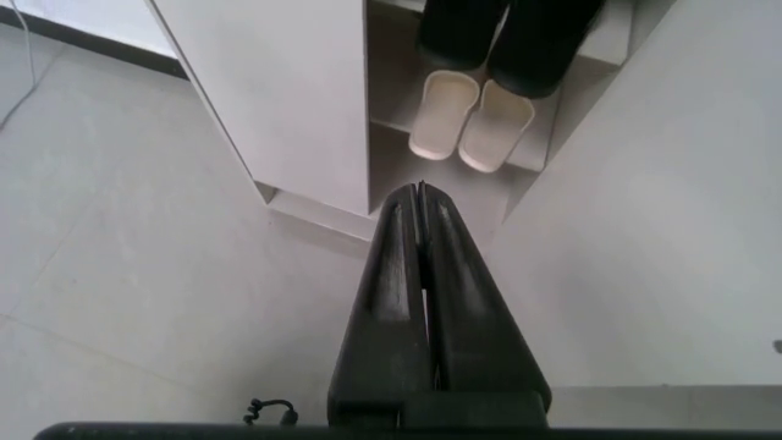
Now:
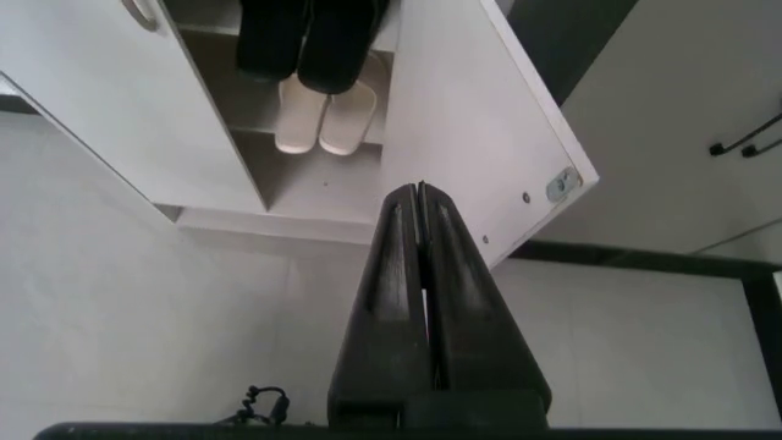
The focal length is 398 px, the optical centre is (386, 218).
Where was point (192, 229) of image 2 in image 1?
[281, 214]
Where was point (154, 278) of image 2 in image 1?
[235, 256]
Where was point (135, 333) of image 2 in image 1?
[204, 308]
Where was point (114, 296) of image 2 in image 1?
[193, 265]
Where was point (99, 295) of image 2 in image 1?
[179, 260]
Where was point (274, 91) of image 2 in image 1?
[416, 86]
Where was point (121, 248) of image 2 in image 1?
[210, 218]
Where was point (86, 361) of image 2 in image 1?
[152, 324]
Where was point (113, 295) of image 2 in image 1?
[192, 263]
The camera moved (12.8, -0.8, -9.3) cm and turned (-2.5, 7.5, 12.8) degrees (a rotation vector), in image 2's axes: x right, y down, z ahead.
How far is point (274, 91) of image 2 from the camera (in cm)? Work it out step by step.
Same point in image 1: (416, 86)
Lens distortion: small
With the camera's turn undone = (416, 86) rotated by (2.5, -7.5, -12.8) degrees = (332, 68)
Disparity in x = 332 − 274 = 58 px
Pixels from centre = 332 − 386 = -54 px
Depth = (focal length × move right − pixels from centre × move ahead) ÷ disparity = (398 × 12.8 − (-54) × (-9.3)) ÷ 58 = (5094.4 − 502.2) ÷ 58 = 4592.2 ÷ 58 = 79.2 cm
